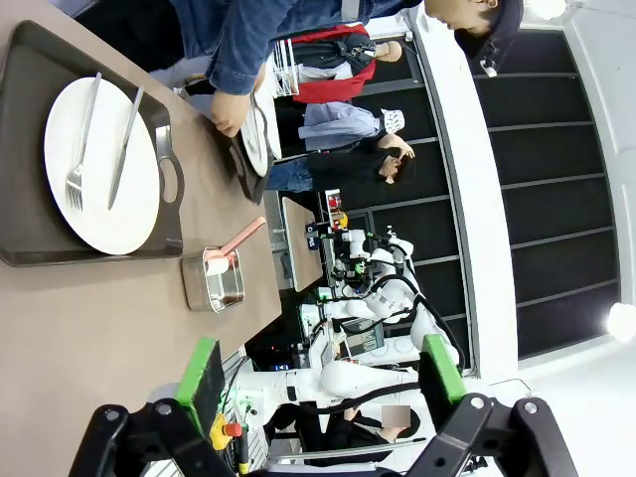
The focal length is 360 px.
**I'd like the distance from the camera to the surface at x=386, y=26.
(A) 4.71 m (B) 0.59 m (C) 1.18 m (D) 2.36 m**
A

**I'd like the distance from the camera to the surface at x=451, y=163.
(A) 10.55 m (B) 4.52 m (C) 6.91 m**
B

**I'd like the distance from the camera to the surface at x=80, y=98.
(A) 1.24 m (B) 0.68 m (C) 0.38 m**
C

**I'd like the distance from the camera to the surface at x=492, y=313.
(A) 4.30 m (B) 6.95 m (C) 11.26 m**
A

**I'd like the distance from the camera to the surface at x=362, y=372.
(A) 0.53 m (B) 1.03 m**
B

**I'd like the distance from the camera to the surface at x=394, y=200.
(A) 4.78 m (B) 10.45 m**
A

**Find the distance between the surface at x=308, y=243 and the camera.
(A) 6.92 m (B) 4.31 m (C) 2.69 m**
C

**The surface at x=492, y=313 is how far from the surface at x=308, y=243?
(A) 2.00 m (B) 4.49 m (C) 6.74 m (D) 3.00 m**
D

